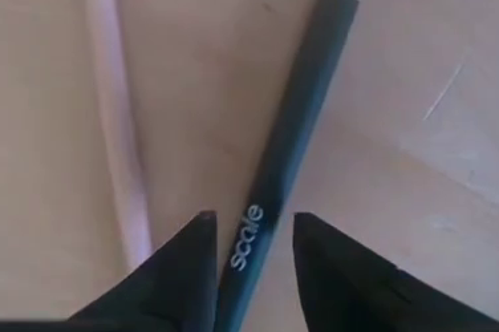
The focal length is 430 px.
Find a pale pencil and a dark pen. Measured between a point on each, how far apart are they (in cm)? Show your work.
Pale pencil: pixel (116, 92), depth ≈ 11.1 cm
Dark pen: pixel (280, 137), depth ≈ 11.0 cm
Gap in the image plane ≈ 4.4 cm
Depth gap = 11.1 − 11.0 = 0.1 cm
Distance = √(gap in the image plane² + depth gap²) = √(4.4² + 0.1²) = 4.4 cm
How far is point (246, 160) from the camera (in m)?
0.115
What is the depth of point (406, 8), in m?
0.106
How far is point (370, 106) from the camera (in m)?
0.112
